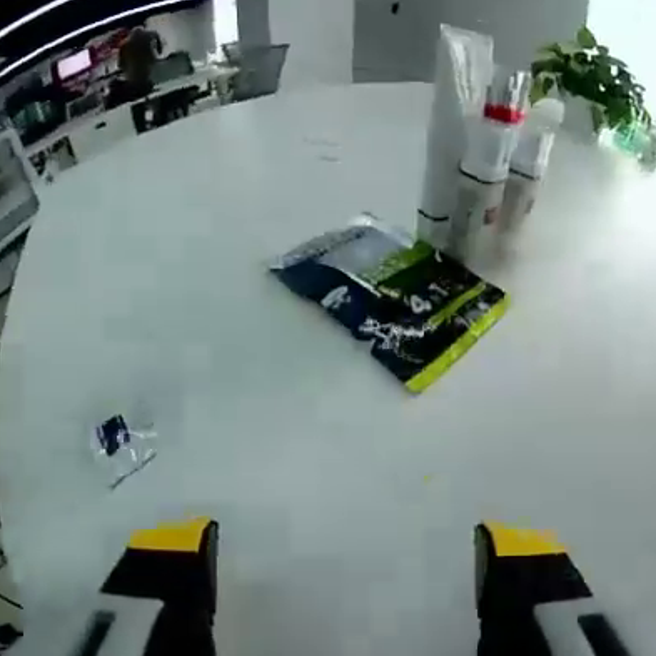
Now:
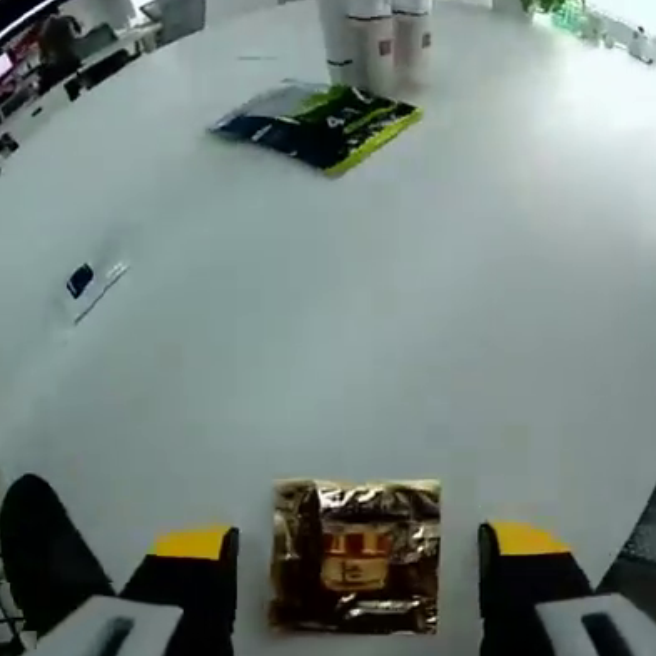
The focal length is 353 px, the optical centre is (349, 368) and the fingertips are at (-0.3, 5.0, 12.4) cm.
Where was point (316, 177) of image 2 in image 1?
[392, 387]
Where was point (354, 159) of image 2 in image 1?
[438, 368]
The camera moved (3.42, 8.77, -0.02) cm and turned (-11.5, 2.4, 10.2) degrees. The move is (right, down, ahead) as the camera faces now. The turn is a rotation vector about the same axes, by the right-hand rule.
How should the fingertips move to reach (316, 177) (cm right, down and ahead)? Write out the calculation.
In image 1: (392, 387)
Lens distortion: too large to triangulate
Depth: about 19.2 cm
Right of the camera: about -2.0 cm
Down from the camera: about -11.6 cm
Offset = (right, down, depth) - fingertips = (-2.0, -11.6, 19.2) - (-0.3, 5.0, 12.4) = (-1.7, -16.6, 6.8) cm
Is that point where the fingertips would close? no
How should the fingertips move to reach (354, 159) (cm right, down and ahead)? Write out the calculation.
In image 1: (438, 368)
Lens distortion: too large to triangulate
Depth: about 19.6 cm
Right of the camera: about 0.3 cm
Down from the camera: about -13.3 cm
Offset = (right, down, depth) - fingertips = (0.3, -13.3, 19.6) - (-0.3, 5.0, 12.4) = (0.6, -18.3, 7.2) cm
Is that point where the fingertips would close? no
